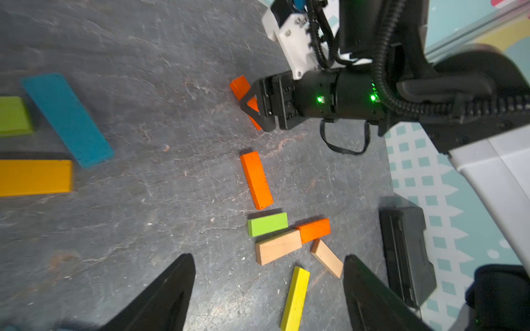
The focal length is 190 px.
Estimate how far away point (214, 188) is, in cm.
27.4
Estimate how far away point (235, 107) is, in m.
0.321
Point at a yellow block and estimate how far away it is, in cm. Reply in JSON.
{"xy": [291, 319], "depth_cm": 29.9}
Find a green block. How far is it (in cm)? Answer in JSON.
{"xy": [262, 225], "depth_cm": 29.9}
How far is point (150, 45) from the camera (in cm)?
25.6
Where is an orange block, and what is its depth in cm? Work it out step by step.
Position in the image: (251, 161)
Endpoints: (248, 153), (265, 207)
Size in the image = sqrt((265 - 248)**2 + (207 - 153)**2) = 57 px
True size ~ 8.9 cm
Depth = focal length * true size / size in the image = 190 * 8.9 / 57 = 29.7 cm
